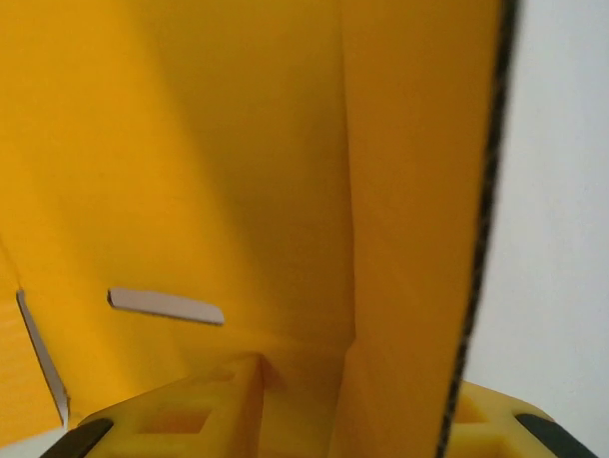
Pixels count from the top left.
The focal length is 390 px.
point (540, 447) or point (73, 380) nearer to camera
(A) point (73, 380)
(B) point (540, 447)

(B)

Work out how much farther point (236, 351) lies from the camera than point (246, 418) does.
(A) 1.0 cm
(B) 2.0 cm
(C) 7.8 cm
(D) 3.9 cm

(D)

